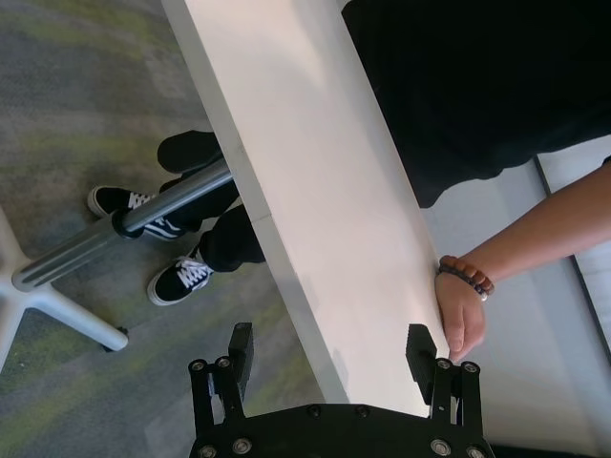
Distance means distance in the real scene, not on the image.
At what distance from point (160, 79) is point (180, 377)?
1.00 m

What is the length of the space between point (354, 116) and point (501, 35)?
22.7cm

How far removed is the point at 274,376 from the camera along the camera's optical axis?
1331 mm

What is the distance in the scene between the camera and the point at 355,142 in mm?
390

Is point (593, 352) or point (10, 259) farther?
point (593, 352)

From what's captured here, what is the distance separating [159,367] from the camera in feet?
3.22

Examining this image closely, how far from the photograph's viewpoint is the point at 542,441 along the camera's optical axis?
1.36 meters

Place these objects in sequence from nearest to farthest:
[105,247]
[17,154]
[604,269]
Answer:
[105,247] < [17,154] < [604,269]

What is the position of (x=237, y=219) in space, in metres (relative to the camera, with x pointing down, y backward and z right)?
(-0.027, -0.917, -0.166)

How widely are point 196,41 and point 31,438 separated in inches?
33.63

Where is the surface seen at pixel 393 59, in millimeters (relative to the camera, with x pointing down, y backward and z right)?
(-258, -563, 133)

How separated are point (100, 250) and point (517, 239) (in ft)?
1.92

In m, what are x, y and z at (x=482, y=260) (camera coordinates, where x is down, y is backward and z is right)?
(0.038, -0.475, 0.224)

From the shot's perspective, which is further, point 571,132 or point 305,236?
point 571,132

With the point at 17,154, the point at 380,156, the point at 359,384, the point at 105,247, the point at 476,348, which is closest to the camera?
the point at 359,384

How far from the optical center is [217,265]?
106.6 cm

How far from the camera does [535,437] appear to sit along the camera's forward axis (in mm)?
1368

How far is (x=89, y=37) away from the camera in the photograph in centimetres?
112.5

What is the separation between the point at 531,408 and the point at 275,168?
155.7 centimetres

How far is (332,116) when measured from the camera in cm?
35.6

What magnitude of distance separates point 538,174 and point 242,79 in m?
1.23

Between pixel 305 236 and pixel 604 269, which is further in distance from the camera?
pixel 604 269

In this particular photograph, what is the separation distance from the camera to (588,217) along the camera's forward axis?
0.43 meters
